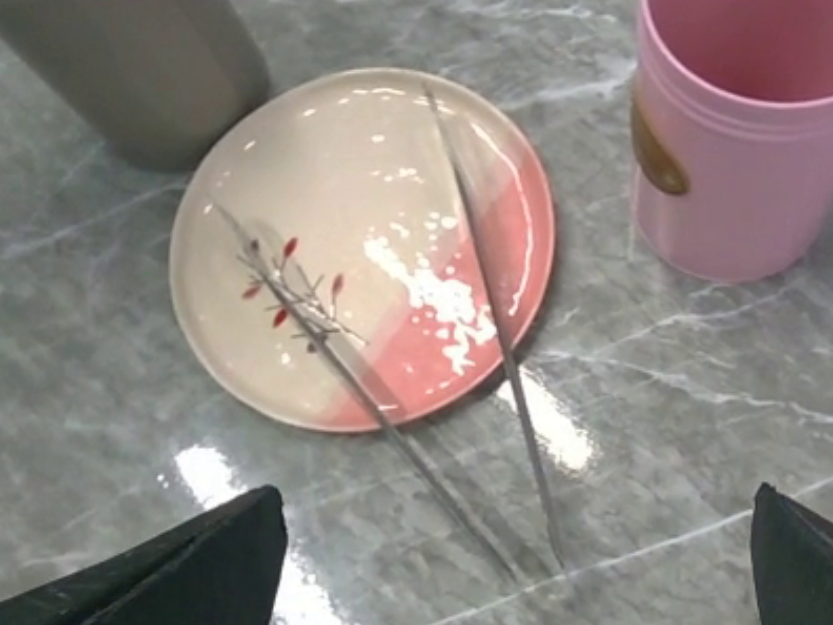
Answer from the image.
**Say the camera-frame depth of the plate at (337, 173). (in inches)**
Looks like 18.1 in.

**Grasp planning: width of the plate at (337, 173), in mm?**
Probably around 208 mm.

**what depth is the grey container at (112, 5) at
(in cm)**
Its depth is about 36.3 cm.

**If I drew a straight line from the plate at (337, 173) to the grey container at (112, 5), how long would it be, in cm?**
roughly 13.2 cm

